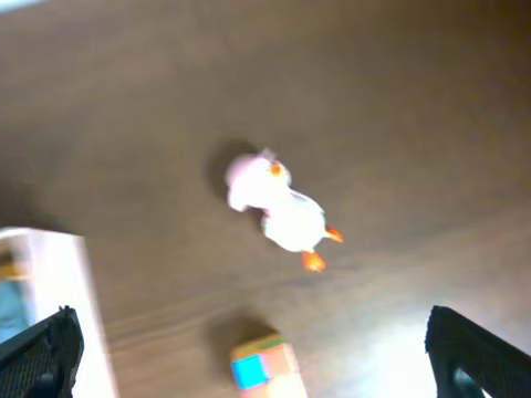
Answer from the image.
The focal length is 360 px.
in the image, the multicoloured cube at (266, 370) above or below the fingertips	below
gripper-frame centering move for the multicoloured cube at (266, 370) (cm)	right: 1.8 / down: 19.5
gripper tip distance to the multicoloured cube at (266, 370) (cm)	24.6
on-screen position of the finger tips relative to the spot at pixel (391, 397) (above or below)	above
